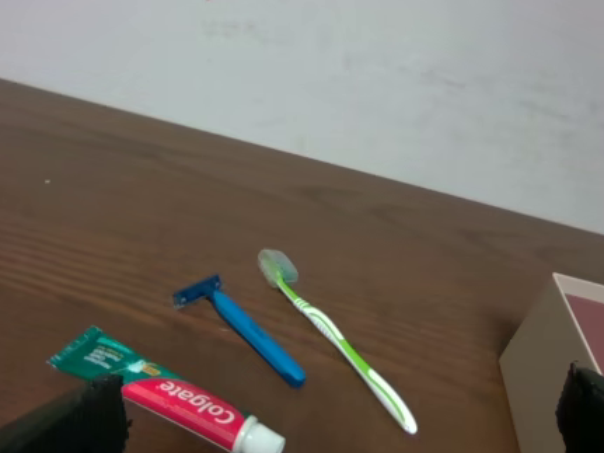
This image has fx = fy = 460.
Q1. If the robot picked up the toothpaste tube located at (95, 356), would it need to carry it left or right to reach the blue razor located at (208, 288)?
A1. Right

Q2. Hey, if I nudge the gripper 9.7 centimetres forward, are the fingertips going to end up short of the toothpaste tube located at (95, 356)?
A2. Yes

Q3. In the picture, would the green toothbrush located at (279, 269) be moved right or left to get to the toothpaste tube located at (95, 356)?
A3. Left

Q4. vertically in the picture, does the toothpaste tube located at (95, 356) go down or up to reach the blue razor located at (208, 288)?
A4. Up

